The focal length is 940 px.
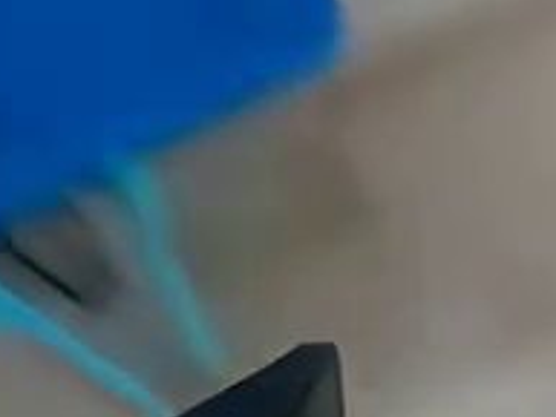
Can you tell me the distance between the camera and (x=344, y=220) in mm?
268

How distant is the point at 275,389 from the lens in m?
0.097

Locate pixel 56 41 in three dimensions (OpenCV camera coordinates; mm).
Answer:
(-54, -43, 264)

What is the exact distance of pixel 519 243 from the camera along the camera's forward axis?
26.4 centimetres

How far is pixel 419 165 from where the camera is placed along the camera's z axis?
0.267 metres

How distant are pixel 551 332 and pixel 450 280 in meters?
0.034

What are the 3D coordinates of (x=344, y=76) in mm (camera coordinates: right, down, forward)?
(19, -37, 269)

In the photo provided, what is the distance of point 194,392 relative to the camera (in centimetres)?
26.8

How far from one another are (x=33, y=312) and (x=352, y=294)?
8.3 cm

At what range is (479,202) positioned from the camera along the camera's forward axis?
265mm

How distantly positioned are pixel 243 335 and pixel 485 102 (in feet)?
0.311

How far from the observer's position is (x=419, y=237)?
267 millimetres

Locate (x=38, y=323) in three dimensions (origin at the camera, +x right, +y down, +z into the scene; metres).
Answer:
(-0.061, 0.031, 0.271)

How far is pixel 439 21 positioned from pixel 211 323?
106mm

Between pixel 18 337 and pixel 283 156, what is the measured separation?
0.278 ft

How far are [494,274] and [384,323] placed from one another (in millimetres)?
34

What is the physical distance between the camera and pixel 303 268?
10.58 inches

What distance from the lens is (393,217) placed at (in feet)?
0.876
